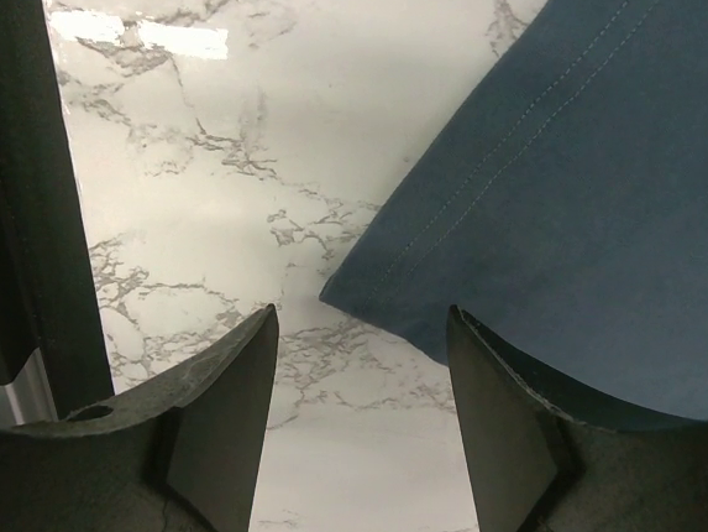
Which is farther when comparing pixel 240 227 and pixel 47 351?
pixel 47 351

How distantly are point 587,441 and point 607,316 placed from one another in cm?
12.8

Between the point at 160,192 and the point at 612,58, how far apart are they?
0.426 ft

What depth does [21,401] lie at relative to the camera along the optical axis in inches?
7.33

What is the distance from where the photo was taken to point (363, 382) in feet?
0.61

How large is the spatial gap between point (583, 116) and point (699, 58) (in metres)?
0.03

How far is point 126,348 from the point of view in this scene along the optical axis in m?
0.17

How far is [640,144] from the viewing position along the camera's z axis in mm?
135

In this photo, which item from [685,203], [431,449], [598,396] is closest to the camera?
[598,396]

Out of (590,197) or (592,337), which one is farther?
(592,337)

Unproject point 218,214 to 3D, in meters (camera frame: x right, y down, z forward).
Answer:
(-0.041, -0.015, 0.146)

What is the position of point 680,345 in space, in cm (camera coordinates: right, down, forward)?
(12.3, 3.0, 17.8)

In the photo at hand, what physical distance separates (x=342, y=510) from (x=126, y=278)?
0.15 metres

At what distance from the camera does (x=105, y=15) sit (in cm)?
11.6

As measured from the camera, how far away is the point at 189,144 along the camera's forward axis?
134 mm

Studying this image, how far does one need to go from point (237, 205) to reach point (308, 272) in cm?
3.1

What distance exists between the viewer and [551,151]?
5.36 inches

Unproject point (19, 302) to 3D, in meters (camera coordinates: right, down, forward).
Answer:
(-0.113, 0.012, 0.165)

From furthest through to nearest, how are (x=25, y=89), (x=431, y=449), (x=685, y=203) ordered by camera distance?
(x=431, y=449)
(x=685, y=203)
(x=25, y=89)

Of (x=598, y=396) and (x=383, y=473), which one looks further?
(x=383, y=473)

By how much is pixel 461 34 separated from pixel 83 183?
113 mm

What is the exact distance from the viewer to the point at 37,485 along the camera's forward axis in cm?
4.9

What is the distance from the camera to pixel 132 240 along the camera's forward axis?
0.493 ft
